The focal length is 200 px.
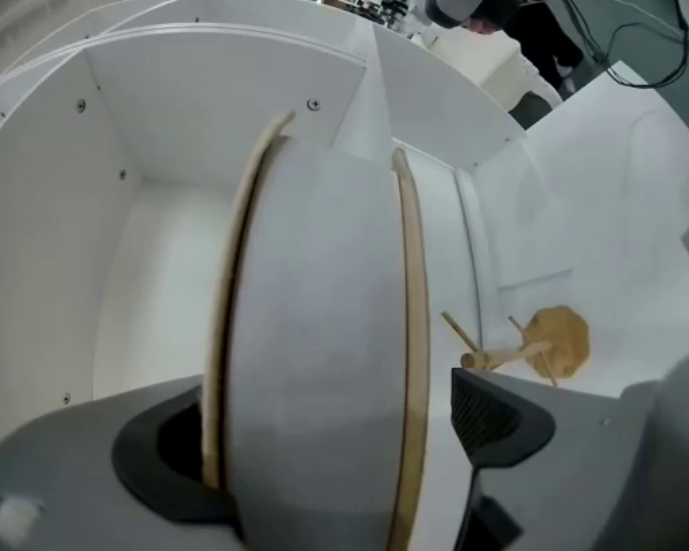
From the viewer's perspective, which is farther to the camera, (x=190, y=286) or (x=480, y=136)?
(x=480, y=136)

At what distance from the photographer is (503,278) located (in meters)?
0.439

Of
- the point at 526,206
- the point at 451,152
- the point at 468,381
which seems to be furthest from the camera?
the point at 451,152

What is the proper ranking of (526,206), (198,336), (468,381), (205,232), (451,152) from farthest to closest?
1. (451,152)
2. (526,206)
3. (205,232)
4. (198,336)
5. (468,381)

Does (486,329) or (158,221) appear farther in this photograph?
(486,329)

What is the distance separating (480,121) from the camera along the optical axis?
412 millimetres

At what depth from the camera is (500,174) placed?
46.6cm

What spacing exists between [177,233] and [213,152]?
0.125 m

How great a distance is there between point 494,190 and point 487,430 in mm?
641

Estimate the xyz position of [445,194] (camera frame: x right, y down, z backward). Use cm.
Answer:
(28.5, -23.0, -51.9)

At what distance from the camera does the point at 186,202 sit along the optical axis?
0.258m

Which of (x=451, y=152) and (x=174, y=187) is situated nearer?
(x=174, y=187)

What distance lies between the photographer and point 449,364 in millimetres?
370

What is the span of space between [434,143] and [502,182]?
22.5 cm

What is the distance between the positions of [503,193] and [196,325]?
2.412 ft

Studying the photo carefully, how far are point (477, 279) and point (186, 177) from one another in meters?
0.637

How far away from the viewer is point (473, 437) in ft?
0.259

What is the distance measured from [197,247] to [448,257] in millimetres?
498

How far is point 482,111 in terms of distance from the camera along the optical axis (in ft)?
1.263

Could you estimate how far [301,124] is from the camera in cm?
20.1

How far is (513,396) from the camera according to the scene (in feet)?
0.210

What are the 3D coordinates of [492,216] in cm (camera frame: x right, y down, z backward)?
(41.7, -16.9, -48.7)

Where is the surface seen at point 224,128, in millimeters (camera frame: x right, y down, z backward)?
(-144, -178, -193)
